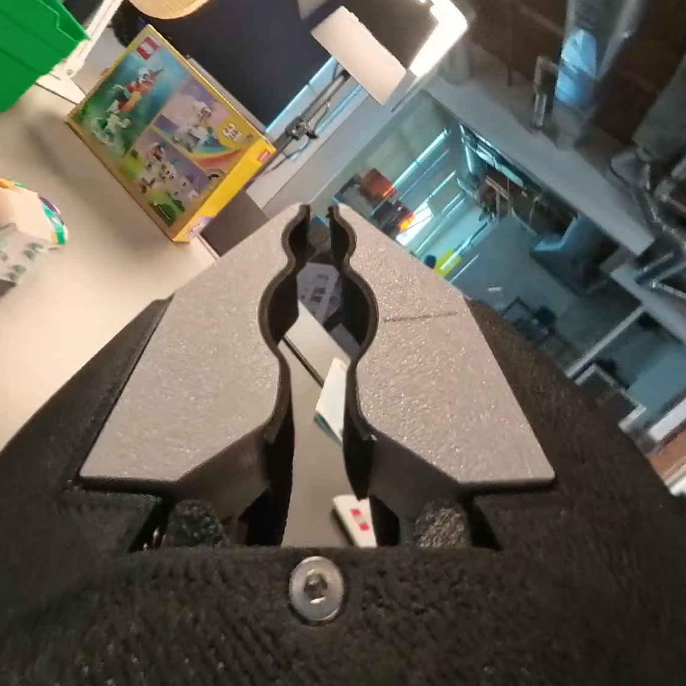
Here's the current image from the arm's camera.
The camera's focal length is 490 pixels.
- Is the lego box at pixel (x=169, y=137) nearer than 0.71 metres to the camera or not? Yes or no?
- yes
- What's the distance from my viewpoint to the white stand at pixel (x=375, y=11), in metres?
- about 0.517 metres
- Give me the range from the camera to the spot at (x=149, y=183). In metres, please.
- about 0.477 metres
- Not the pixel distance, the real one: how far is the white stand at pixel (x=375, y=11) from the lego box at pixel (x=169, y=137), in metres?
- about 0.289 metres
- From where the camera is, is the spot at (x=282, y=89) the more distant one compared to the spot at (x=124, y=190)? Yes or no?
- yes
